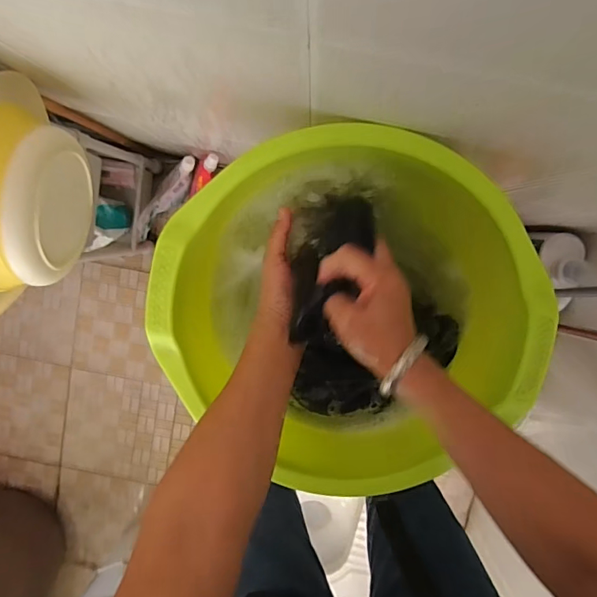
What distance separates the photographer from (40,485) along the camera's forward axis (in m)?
1.320

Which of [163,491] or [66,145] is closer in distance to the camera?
[163,491]

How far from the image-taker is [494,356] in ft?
1.934

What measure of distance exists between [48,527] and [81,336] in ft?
1.869

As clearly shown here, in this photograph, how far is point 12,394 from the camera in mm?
1330

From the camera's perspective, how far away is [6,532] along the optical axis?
1.169m

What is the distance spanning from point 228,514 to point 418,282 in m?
0.375

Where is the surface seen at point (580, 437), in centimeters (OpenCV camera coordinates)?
(57.2, 28.3, 91.8)

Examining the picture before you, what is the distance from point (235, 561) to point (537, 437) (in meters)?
0.878

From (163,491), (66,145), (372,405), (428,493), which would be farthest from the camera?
(428,493)

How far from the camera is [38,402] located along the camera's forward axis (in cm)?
132.5

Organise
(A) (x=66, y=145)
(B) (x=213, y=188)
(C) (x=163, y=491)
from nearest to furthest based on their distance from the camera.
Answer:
(C) (x=163, y=491) → (B) (x=213, y=188) → (A) (x=66, y=145)

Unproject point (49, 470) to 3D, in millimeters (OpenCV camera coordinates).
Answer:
(-725, 503, 1322)

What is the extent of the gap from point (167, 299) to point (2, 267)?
0.216 m

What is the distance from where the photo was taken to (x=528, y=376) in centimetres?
47.5

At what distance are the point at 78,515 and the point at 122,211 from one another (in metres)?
0.918

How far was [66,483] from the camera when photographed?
4.384 feet

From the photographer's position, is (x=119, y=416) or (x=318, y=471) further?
(x=119, y=416)

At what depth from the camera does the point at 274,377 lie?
0.443m

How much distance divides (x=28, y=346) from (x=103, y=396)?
250 millimetres

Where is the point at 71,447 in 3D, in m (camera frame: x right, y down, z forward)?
(-0.658, 0.431, 1.312)

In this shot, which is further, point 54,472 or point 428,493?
point 54,472

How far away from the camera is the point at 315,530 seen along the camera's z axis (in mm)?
1498
